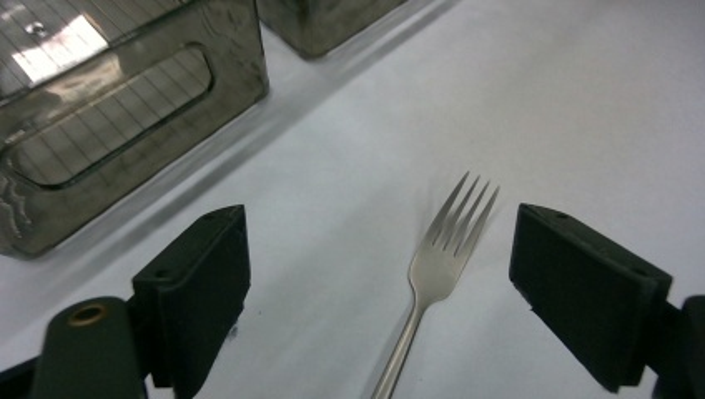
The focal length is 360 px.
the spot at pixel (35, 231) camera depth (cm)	15.2
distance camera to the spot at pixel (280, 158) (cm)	19.6
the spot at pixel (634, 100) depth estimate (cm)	23.2
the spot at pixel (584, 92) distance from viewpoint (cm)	23.2
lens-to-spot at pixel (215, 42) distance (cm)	15.3
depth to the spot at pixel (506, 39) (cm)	24.6
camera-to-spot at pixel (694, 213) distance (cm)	20.1
